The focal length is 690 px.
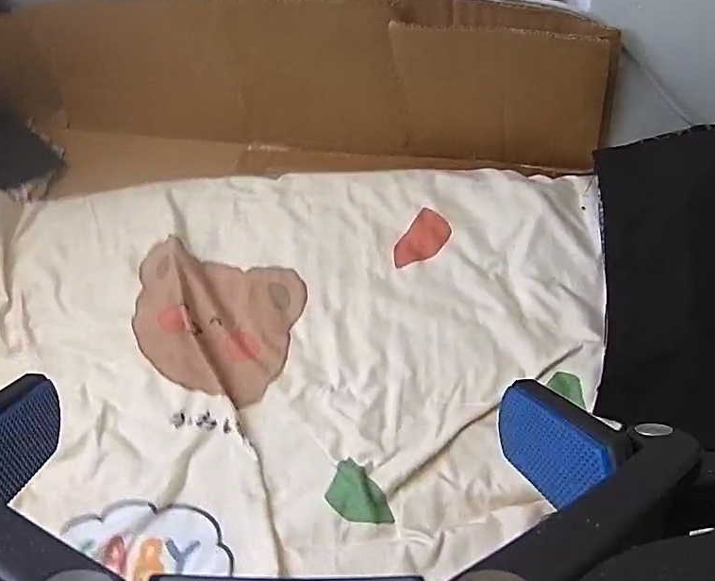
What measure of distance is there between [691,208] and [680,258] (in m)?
0.056

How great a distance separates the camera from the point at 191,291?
2.507ft

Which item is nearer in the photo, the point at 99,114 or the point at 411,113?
the point at 411,113

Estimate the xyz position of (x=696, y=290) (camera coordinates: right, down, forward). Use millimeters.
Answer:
(314, 6, 601)

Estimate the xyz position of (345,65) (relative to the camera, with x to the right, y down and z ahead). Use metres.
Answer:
(-0.011, -0.253, 0.772)

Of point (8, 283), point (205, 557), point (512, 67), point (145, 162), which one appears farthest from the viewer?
point (145, 162)

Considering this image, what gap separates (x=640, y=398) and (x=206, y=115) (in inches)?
25.09

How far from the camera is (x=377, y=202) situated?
81.7 cm

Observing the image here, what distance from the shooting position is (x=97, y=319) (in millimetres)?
759

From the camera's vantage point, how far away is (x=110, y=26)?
80.9 cm

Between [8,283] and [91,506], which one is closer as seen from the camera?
[91,506]

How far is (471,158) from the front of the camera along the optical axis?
84.4 cm

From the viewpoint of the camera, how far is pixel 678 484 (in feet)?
0.267

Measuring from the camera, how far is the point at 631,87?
708 mm

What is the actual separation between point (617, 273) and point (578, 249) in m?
0.116

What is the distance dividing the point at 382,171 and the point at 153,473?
44.8cm

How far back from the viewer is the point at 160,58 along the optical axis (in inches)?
32.85

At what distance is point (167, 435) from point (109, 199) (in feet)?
1.125

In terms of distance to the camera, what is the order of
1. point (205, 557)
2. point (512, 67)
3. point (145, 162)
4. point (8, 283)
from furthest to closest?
point (145, 162) → point (8, 283) → point (512, 67) → point (205, 557)

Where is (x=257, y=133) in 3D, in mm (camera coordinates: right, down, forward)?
(-129, -204, 900)

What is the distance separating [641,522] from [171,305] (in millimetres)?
727

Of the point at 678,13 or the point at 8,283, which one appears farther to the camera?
the point at 8,283

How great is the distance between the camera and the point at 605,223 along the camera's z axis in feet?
2.143
